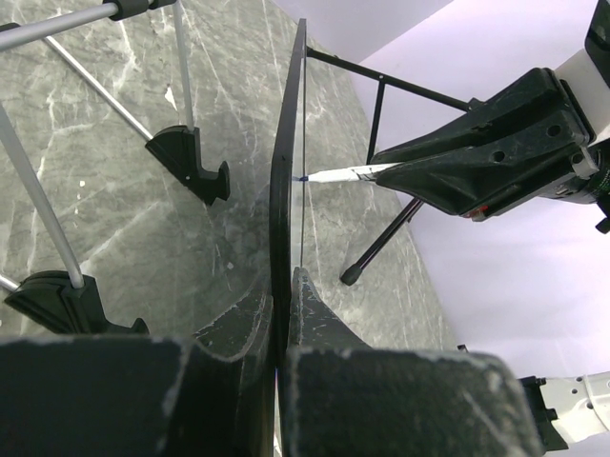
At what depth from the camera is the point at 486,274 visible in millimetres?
787

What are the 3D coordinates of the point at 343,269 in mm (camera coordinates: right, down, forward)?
(52, 51, 486)

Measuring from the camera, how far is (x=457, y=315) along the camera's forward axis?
2.687 feet

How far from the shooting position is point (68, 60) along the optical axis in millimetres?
257

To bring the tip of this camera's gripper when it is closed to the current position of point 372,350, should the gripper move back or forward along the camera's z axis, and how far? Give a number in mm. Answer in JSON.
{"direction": "back", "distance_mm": 115}

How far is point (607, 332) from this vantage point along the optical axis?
0.688 m

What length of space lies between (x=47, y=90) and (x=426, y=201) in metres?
0.272

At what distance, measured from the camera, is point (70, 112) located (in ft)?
0.806

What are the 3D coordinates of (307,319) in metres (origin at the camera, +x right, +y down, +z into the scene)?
(0.001, 0.022, 0.091)

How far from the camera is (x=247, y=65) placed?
479mm

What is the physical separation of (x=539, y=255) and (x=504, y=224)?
89 mm

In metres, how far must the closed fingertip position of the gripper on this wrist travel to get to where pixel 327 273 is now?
0.301

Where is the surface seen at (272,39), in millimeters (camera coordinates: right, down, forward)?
(-50, -301, 583)

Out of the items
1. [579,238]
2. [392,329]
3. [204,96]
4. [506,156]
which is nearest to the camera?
[506,156]

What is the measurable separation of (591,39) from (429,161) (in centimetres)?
11.4

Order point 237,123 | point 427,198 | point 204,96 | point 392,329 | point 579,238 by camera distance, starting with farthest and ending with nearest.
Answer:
point 579,238
point 392,329
point 237,123
point 204,96
point 427,198

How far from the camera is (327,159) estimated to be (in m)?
0.582

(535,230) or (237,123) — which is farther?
(535,230)

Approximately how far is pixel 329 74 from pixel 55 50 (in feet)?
1.938

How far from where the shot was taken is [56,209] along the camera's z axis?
21.6 cm

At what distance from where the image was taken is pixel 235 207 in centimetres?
35.2

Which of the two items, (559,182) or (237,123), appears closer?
(559,182)

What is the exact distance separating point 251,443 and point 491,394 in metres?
0.054

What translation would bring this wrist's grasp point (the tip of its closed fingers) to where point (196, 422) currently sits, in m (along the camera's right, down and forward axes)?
(-0.005, 0.003, -0.110)

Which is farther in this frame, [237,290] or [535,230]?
[535,230]

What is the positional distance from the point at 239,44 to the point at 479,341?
0.740m

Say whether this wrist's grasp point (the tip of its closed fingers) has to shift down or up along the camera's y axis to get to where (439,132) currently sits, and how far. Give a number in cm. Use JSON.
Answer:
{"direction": "up", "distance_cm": 8.7}
